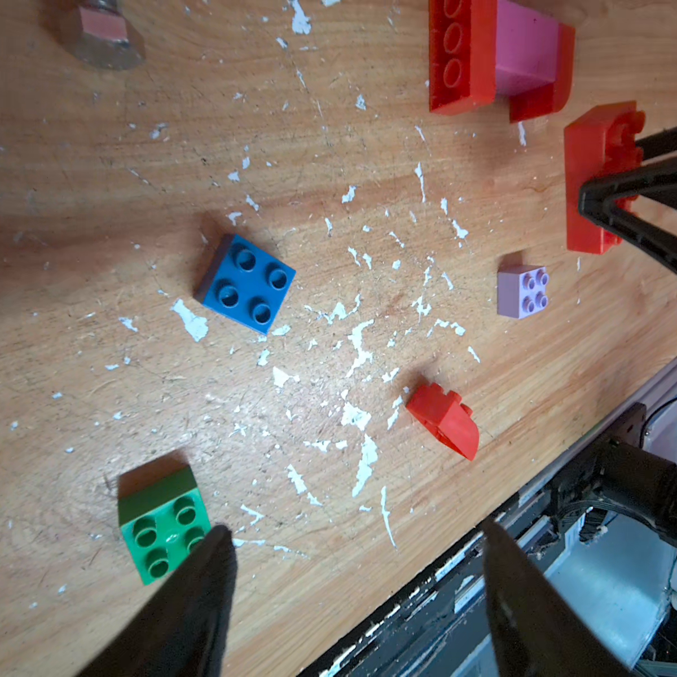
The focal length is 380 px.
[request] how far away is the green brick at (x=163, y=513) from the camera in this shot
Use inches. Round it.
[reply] 6
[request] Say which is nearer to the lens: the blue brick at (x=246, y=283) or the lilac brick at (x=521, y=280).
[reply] blue brick
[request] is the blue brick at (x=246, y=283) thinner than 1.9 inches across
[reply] Yes.
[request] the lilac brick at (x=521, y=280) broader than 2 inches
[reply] No.
